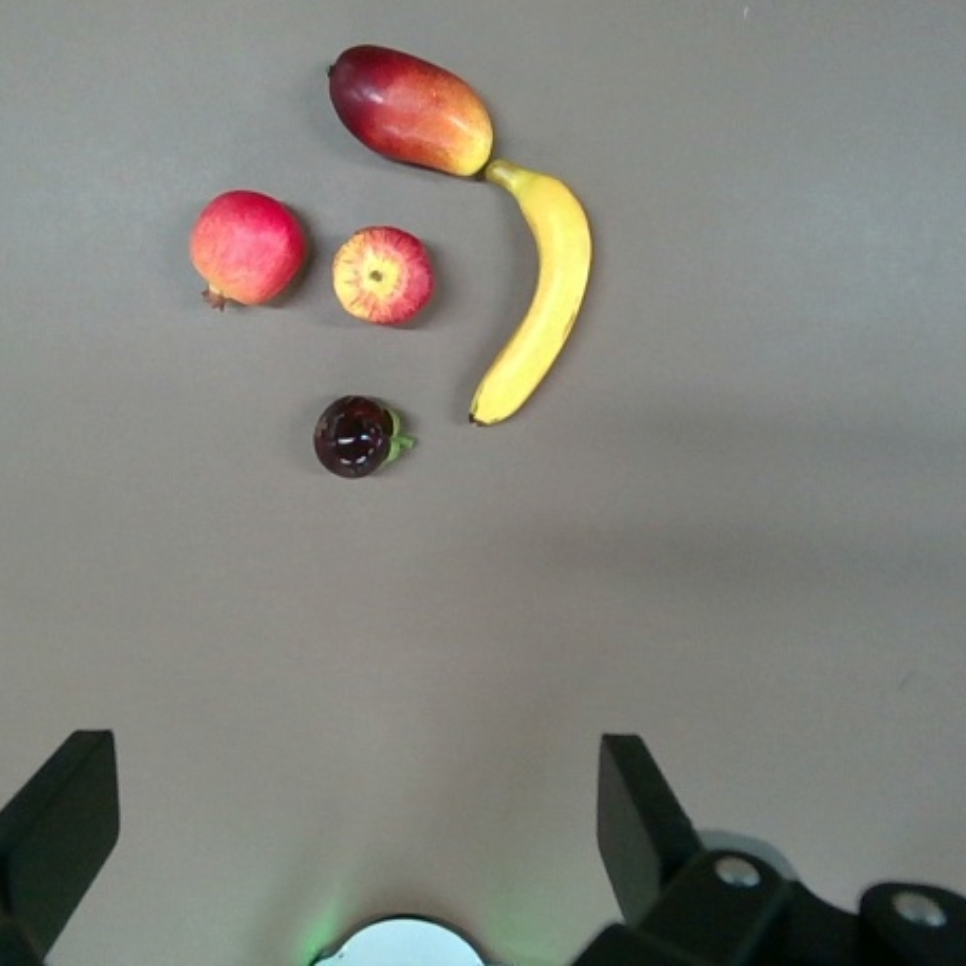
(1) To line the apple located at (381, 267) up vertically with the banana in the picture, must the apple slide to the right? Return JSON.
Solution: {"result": "yes"}
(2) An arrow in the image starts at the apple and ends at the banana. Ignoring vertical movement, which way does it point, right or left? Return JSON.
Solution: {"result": "right"}
